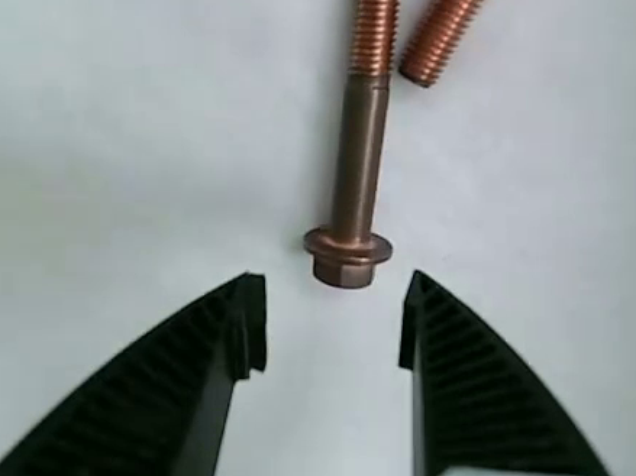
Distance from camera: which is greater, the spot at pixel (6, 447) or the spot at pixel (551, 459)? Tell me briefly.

The farther one is the spot at pixel (6, 447).

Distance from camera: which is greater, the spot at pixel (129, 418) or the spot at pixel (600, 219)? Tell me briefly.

The farther one is the spot at pixel (600, 219).

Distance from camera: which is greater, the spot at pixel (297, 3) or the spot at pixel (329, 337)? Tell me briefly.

The farther one is the spot at pixel (329, 337).

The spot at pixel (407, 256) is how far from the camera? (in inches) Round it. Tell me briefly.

I'd say 7 inches.

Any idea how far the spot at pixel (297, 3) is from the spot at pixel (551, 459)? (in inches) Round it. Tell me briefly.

The distance is about 4 inches.

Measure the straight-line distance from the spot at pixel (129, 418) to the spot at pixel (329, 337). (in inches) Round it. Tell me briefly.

My estimate is 3 inches.

